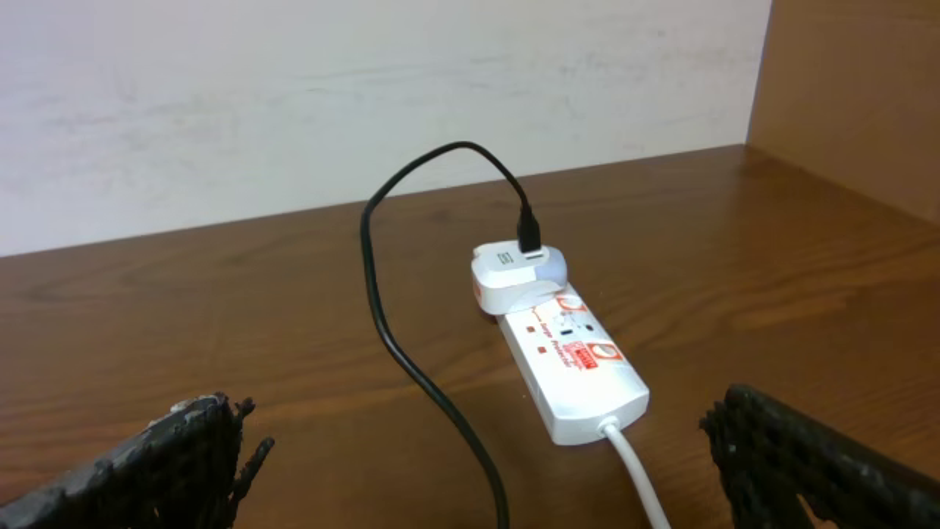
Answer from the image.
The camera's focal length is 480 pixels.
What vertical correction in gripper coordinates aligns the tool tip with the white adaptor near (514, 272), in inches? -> down by 3.2 inches
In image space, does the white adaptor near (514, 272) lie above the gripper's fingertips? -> yes
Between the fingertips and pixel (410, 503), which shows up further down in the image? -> pixel (410, 503)
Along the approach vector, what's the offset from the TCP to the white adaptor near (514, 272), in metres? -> about 0.243 metres
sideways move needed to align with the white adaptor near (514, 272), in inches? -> right by 1.3 inches
